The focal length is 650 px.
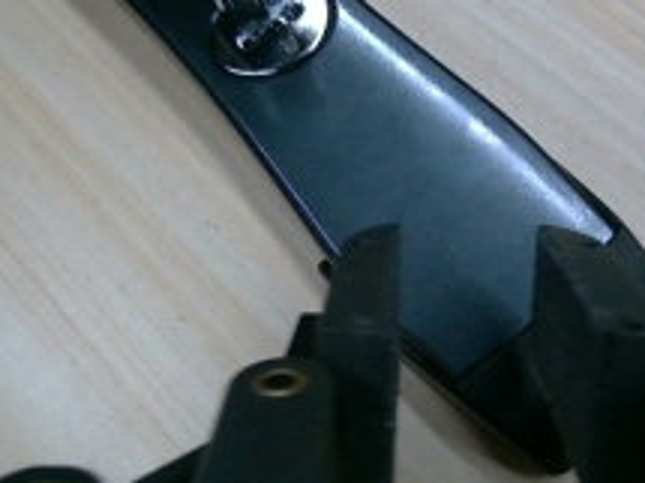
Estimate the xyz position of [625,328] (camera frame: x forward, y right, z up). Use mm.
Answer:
(69, 34, -10)

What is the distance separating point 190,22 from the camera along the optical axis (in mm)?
150

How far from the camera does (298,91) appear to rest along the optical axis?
0.139 meters

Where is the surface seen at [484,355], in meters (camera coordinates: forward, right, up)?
(0.101, 0.026, -0.018)

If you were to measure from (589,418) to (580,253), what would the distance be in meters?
0.024

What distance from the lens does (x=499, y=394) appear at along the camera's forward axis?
0.103 metres

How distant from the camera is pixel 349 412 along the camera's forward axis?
74 mm

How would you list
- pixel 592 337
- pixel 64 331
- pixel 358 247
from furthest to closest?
pixel 64 331, pixel 358 247, pixel 592 337

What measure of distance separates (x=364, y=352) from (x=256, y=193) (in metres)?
0.084

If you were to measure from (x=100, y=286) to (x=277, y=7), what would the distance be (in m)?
0.072

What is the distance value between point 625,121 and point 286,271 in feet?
0.276

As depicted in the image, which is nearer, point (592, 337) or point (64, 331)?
point (592, 337)

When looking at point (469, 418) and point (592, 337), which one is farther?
point (469, 418)

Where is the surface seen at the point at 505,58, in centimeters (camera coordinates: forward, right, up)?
(15.2, 4.4, 4.4)

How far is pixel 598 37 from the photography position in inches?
5.90

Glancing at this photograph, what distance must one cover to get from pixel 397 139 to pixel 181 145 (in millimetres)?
54

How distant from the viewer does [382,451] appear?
0.243 ft

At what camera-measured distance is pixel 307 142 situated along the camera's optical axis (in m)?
0.136

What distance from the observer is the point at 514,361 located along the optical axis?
10.2cm

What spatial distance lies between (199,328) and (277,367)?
7.2cm

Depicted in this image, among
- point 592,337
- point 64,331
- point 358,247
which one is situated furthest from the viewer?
point 64,331

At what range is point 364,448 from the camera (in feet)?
0.243

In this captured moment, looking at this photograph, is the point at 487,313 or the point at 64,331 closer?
the point at 487,313
